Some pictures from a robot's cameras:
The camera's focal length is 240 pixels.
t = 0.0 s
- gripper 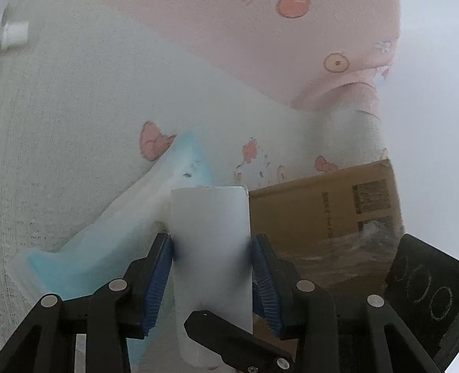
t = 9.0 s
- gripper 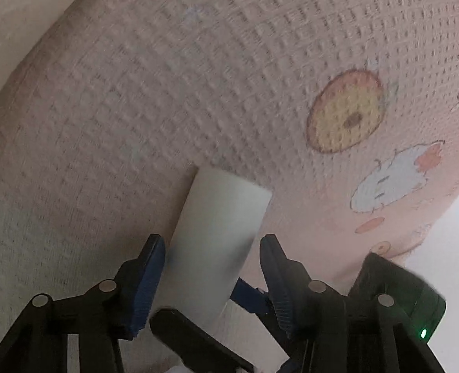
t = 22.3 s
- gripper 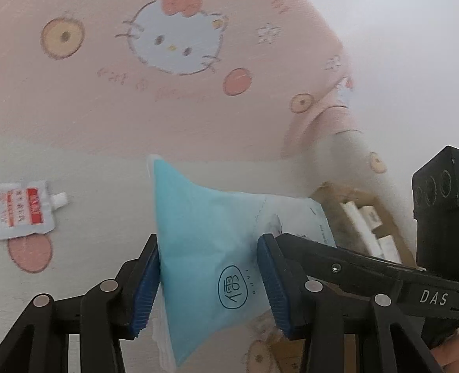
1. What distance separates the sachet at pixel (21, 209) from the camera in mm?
The sachet at pixel (21, 209) lies at roughly 188 millimeters from the camera.
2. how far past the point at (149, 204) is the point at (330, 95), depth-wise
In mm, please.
The additional distance from the camera to the point at (330, 95), beyond the point at (149, 204), is 241 millimeters.
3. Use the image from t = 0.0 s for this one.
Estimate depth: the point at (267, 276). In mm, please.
The point at (267, 276) appears at a camera distance of 92 millimeters.
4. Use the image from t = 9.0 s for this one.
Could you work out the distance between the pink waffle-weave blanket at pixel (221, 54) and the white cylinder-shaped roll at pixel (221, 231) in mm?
Measured point to point, the pink waffle-weave blanket at pixel (221, 54) and the white cylinder-shaped roll at pixel (221, 231) are 83 millimeters apart.
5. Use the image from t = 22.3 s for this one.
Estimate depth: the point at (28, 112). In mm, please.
The estimated depth of the point at (28, 112) from the camera is 240 millimeters.
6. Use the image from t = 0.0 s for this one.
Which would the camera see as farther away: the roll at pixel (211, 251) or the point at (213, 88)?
In terms of distance to the camera, between the roll at pixel (211, 251) and the point at (213, 88) the larger belongs to the point at (213, 88).
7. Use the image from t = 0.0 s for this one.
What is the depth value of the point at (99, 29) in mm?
The z-distance from the camera to the point at (99, 29) is 161 millimeters.
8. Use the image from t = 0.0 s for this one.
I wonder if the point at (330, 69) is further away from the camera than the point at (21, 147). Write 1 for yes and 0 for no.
1
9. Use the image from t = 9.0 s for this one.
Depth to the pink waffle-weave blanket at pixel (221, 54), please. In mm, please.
The pink waffle-weave blanket at pixel (221, 54) is at a depth of 95 millimeters.
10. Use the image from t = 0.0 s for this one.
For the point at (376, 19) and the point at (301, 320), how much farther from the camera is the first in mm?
The distance from the camera to the point at (376, 19) minus the distance to the point at (301, 320) comes out to 292 millimeters.
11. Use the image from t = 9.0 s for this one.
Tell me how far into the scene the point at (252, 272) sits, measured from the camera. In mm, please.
Seen from the camera, the point at (252, 272) lies at a depth of 236 millimeters.
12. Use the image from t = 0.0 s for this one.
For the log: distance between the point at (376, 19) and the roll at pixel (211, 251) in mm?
The vector from the point at (376, 19) to the roll at pixel (211, 251) has a length of 573 millimeters.
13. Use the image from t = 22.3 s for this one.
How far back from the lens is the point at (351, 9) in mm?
The point at (351, 9) sits 541 millimeters from the camera.
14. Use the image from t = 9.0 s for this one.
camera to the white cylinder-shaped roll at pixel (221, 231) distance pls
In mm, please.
By my estimate, the white cylinder-shaped roll at pixel (221, 231) is 118 millimeters from the camera.
